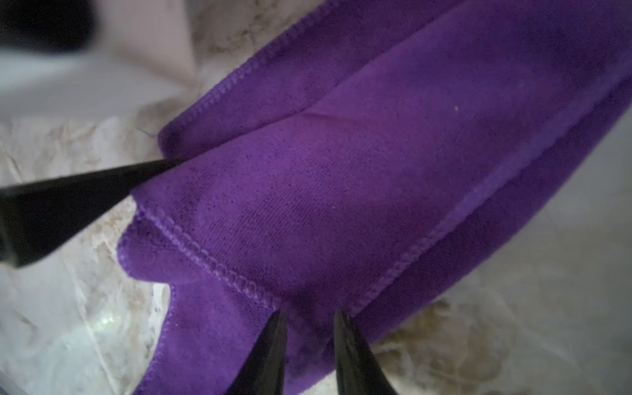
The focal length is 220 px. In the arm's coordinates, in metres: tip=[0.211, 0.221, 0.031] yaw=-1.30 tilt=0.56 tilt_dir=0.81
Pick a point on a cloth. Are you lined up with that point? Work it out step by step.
Cloth: pixel (341, 171)
Going straight down, the gripper lands at: (315, 318)
Offset right in the image ≈ 0.011 m
Offset up in the image ≈ 0.060 m
Image right, in the arm's axes = (cos(yaw), sin(yaw)) = (cos(-1.30), sin(-1.30)) = (0.267, -0.964)
Image up, in the arm's axes = (-sin(yaw), cos(yaw)) = (0.964, 0.267)
Move = offset right * image right + offset up * image up = 0.011 * (0.267, -0.964) + 0.060 * (0.964, 0.267) = (0.061, 0.005) m
Target = tip + move = (0.211, 0.221) + (0.061, 0.005) = (0.272, 0.226) m
Distance to move = sqrt(0.061^2 + 0.005^2) = 0.061 m
Lined up (within 0.02 m)? 0.061 >= 0.02, so no
